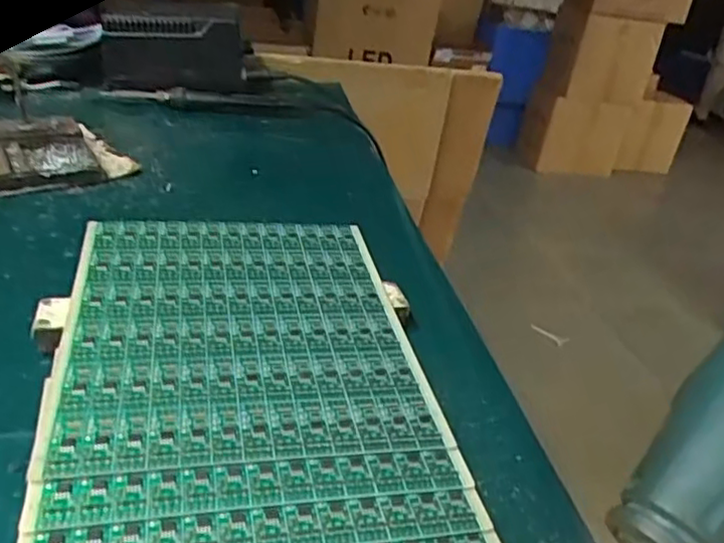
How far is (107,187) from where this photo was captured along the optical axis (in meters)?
0.514

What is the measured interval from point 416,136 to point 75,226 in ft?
2.172

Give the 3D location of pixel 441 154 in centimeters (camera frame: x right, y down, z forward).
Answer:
(11.0, -16.2, 90.9)

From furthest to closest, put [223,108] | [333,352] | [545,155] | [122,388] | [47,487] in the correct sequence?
[545,155], [223,108], [333,352], [122,388], [47,487]

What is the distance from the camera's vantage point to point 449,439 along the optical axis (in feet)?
0.920

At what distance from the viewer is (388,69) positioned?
859 millimetres

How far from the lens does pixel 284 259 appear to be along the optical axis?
0.387m

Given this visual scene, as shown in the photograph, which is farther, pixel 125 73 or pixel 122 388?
pixel 125 73

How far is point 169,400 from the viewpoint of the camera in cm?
27.8

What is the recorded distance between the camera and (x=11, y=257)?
412 millimetres

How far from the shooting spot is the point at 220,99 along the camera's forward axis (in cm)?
71.3

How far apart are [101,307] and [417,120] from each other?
720 millimetres

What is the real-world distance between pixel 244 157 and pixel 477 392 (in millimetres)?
381

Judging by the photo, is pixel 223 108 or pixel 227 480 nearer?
pixel 227 480

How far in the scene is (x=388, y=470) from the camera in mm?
262

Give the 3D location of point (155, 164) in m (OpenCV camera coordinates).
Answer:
(-0.177, -0.092, 0.563)

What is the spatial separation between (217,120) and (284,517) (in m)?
0.534

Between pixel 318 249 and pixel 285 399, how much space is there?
133 mm

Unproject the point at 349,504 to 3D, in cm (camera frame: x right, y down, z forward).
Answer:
(-0.5, 8.8, 24.7)

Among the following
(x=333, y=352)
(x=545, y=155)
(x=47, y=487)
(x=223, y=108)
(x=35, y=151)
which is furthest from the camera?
(x=545, y=155)

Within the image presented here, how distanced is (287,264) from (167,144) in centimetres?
30.0

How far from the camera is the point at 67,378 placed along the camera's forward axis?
0.922 feet

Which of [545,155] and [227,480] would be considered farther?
[545,155]
